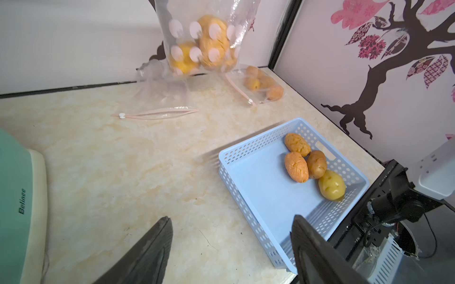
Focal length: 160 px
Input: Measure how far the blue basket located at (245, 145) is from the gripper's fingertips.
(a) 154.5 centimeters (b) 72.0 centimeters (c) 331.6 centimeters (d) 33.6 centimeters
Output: d
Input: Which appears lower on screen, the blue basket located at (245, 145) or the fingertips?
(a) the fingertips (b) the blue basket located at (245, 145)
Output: a
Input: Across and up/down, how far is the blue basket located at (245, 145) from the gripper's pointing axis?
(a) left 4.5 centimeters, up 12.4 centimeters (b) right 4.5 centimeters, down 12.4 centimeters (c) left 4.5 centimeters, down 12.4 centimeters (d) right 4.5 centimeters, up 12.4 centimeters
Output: b
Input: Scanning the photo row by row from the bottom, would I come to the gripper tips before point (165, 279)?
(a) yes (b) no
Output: b
